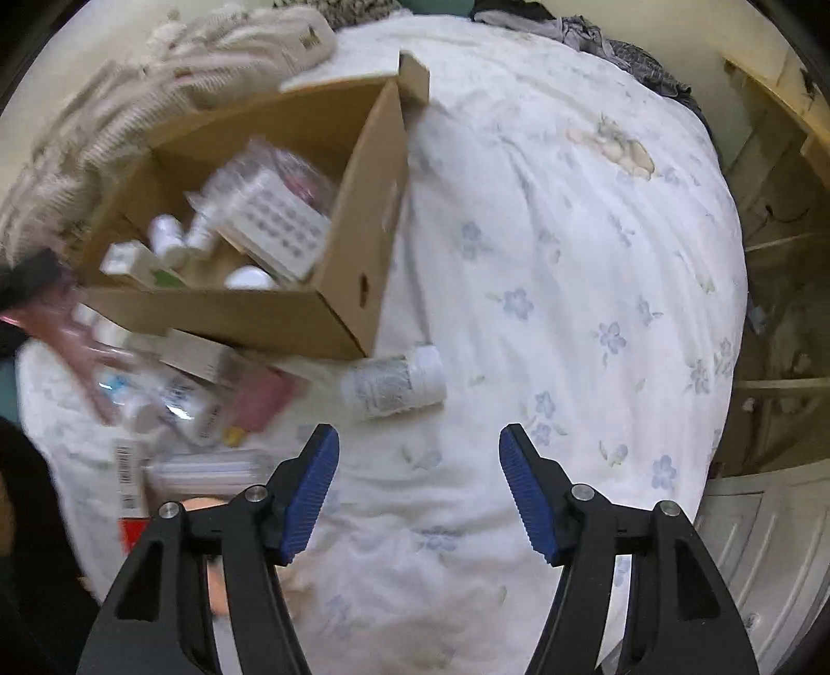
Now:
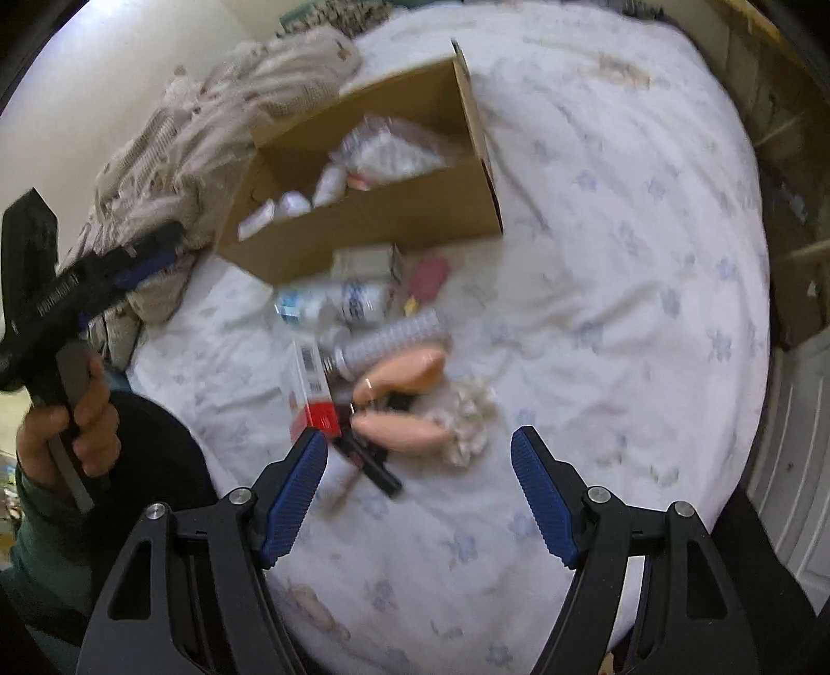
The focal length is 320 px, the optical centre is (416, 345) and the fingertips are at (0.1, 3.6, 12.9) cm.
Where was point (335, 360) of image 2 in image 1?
[151, 474]
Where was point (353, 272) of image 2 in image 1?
[181, 368]
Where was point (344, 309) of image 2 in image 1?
[165, 413]
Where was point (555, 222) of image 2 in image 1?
[449, 358]
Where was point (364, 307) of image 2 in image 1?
[181, 422]
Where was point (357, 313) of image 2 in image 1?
[175, 424]
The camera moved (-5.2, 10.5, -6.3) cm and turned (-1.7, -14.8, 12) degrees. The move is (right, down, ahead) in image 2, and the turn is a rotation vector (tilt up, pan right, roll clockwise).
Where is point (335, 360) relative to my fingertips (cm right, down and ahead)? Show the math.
In image 1: (151, 474)
Lens distortion: too large to triangulate
Depth by eye ≈ 25.8 cm
Right of the camera ≈ -6.7 cm
Down from the camera ≈ 1.2 cm
Offset = (right, down, depth) - fingertips = (-6.7, 1.2, 25.8) - (0.1, 3.6, 12.9) = (-6.8, -2.4, 12.9) cm
Between the fingers? no
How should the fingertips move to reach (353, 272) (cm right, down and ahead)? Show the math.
In image 1: (181, 368)
Lens distortion: too large to triangulate
Depth by eye ≈ 28.5 cm
Right of the camera ≈ -5.8 cm
Down from the camera ≈ -6.7 cm
Offset = (right, down, depth) - fingertips = (-5.8, -6.7, 28.5) - (0.1, 3.6, 12.9) = (-5.9, -10.3, 15.6) cm
Between the fingers? no
